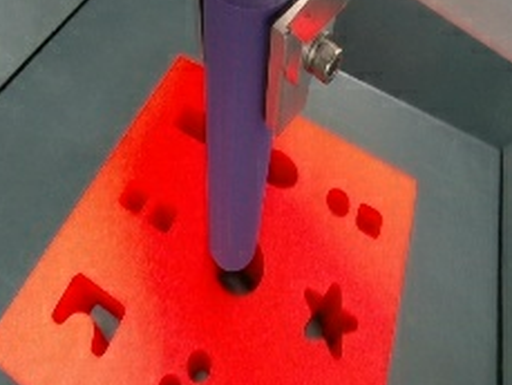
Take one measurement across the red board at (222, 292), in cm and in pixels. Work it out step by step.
Real size: about 22.9 cm
Opposite edges: (73, 211), (385, 381)
Size in the image = sqrt((385 - 73)^2 + (381 - 211)^2) = 355 px
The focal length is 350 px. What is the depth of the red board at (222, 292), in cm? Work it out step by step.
Depth = focal length * real size / size in the image = 350 * 22.9 / 355 = 22.6 cm
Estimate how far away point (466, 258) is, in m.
0.31
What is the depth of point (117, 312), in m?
0.25
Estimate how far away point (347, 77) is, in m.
0.41
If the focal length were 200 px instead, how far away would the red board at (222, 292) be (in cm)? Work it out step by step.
Depth = focal length * real size / size in the image = 200 * 22.9 / 355 = 12.9 cm
